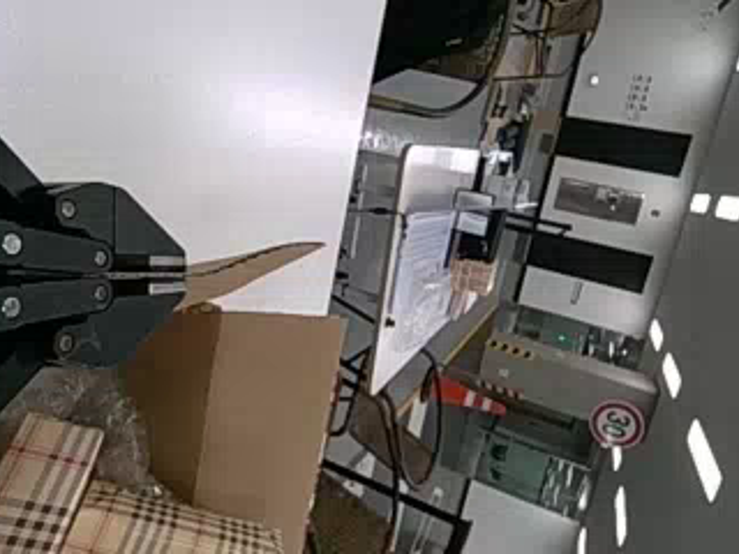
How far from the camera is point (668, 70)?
865.4 cm

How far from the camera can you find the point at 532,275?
10.430m

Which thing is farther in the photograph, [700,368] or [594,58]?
[594,58]

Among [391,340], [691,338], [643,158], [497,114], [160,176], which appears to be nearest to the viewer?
[160,176]

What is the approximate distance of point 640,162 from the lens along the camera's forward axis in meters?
9.142

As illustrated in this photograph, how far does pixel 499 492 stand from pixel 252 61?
11.842 meters

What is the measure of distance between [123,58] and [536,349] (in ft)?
28.250

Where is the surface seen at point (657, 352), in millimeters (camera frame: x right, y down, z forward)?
(4901, 1281, 8314)

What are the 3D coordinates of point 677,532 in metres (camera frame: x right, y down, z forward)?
(3.125, 2.592, 4.923)

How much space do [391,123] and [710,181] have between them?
24.340 ft

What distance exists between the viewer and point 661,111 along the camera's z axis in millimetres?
8816

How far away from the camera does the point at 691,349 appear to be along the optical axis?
20.693 ft

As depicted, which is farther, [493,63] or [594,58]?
[594,58]

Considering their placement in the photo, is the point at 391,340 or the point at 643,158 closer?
the point at 391,340

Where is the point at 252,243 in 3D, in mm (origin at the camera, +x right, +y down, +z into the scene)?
(-104, -30, 451)

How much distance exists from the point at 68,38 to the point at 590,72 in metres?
10.627

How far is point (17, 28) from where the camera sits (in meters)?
0.243

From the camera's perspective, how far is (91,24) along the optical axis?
0.272 m

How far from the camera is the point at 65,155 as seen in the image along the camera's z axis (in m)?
0.280

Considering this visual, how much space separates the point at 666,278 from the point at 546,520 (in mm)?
5594

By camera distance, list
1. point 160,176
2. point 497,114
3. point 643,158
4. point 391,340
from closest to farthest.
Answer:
point 160,176 < point 391,340 < point 497,114 < point 643,158

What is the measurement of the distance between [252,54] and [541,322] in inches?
424.92

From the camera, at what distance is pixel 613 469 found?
8945 millimetres
